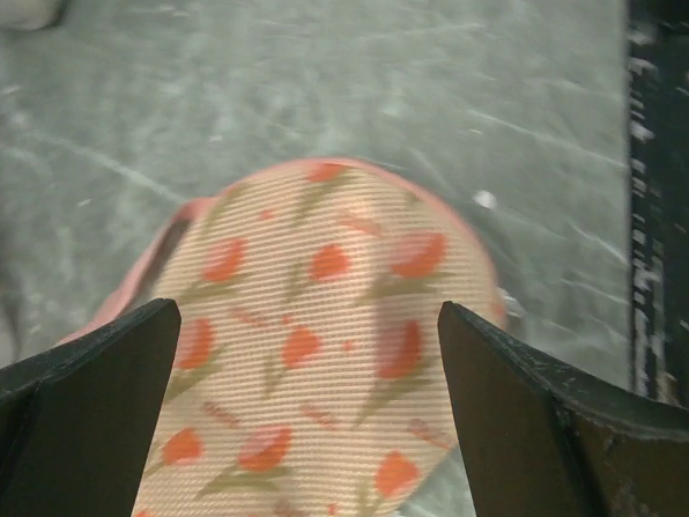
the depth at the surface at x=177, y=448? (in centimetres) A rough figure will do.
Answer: About 24 cm
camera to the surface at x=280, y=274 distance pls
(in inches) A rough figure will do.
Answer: About 10 in
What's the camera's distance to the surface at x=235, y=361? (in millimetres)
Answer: About 250 mm
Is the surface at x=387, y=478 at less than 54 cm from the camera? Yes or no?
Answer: Yes
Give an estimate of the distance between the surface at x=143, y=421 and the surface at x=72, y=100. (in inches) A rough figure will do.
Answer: About 14 in
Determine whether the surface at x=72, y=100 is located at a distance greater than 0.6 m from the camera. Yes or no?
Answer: No
